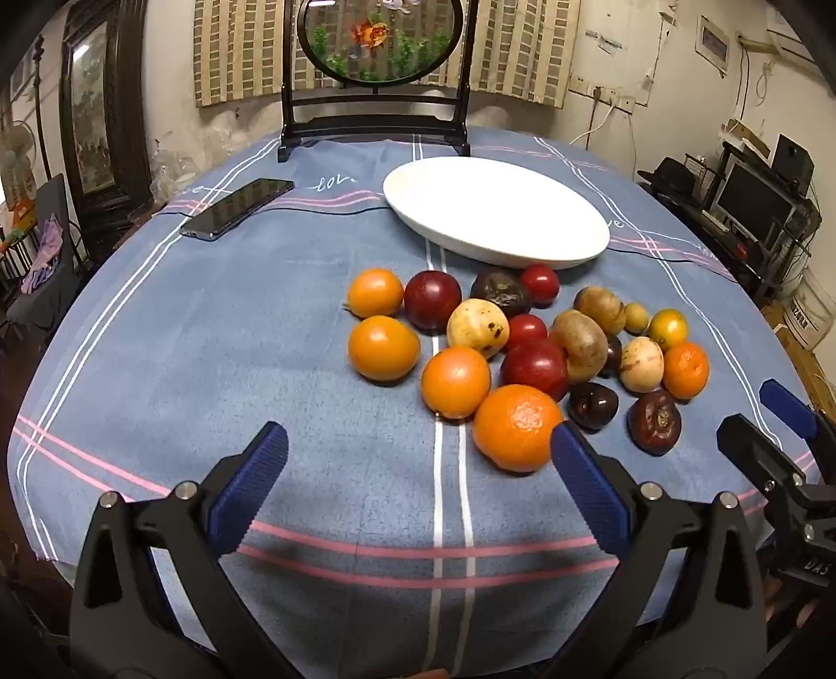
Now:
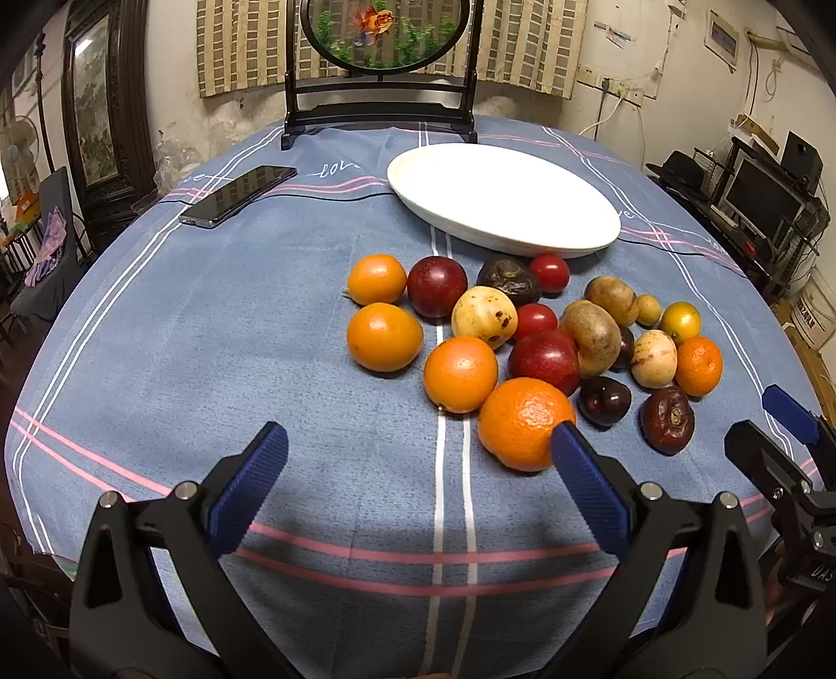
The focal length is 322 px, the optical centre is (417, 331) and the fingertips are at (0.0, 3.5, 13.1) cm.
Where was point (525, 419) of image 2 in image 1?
[516, 422]
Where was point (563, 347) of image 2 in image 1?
[552, 355]
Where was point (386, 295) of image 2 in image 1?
[385, 308]
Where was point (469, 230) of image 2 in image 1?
[463, 244]
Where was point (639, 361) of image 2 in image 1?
[627, 367]
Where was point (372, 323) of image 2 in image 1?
[372, 334]
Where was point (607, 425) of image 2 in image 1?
[596, 428]
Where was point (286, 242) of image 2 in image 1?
[285, 255]
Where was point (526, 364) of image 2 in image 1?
[518, 371]
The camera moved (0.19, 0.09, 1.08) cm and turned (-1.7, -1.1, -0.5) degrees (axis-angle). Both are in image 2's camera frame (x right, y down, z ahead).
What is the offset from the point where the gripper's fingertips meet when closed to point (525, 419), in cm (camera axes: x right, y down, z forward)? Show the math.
In image 1: (516, 422)
Lens distortion: small
Without the rotation = (516, 422) rotated by (1.7, 1.1, 0.5) degrees = (521, 413)
Disparity in y = 413 − 419 = -6 px, too small to triangulate
Estimated depth ≈ 12.4 cm
Right of the camera ≈ 4.4 cm
Down from the camera ≈ 3.6 cm
Offset = (right, down, depth) − fingertips = (4.4, 3.6, 12.4) − (0.0, 3.5, 13.1) = (4.4, 0.1, -0.7) cm
Is that point where the fingertips would close? maybe
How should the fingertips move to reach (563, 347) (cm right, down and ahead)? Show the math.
In image 1: (552, 355)
Lens distortion: small
Without the rotation = (552, 355) rotated by (1.7, 1.1, 0.5) degrees = (559, 347)
Disparity in x = 559 − 563 = -4 px, too small to triangulate
Estimated depth ≈ 15.3 cm
Right of the camera ≈ 7.5 cm
Down from the camera ≈ 0.8 cm
Offset = (right, down, depth) − fingertips = (7.5, 0.8, 15.3) − (0.0, 3.5, 13.1) = (7.5, -2.7, 2.2) cm
Is that point where the fingertips would close? no
